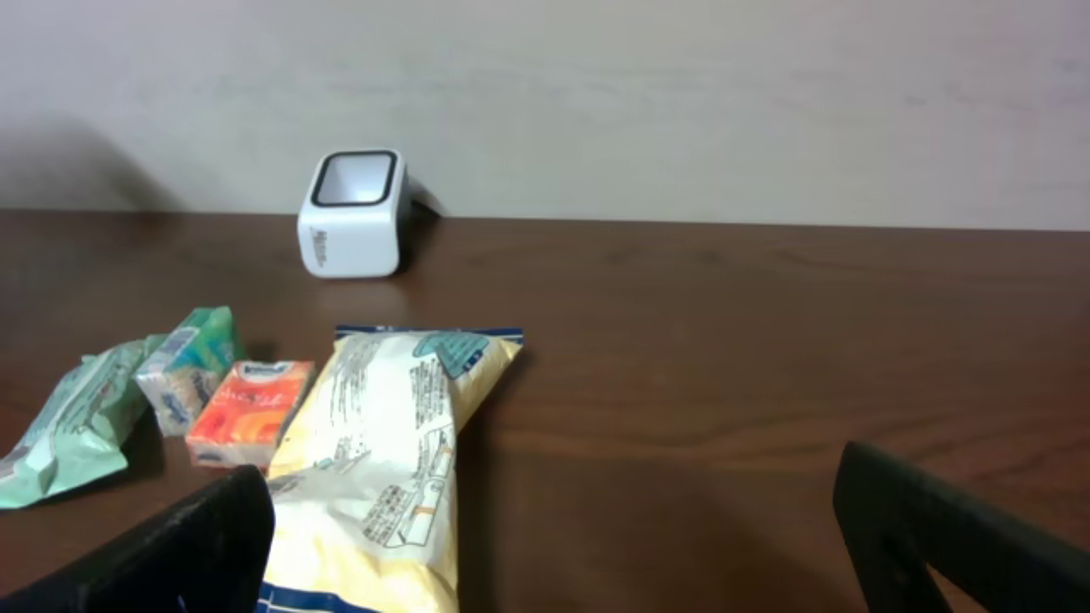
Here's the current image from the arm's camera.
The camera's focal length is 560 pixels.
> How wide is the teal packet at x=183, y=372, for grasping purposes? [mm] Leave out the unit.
41
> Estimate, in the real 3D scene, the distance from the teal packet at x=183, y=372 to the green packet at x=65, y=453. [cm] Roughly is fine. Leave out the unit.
7
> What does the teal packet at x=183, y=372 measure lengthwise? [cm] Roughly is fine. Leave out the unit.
7
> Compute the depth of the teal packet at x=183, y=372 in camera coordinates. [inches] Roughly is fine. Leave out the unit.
13
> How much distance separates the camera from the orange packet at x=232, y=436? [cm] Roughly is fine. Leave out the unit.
30
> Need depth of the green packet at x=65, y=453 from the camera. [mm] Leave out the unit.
291
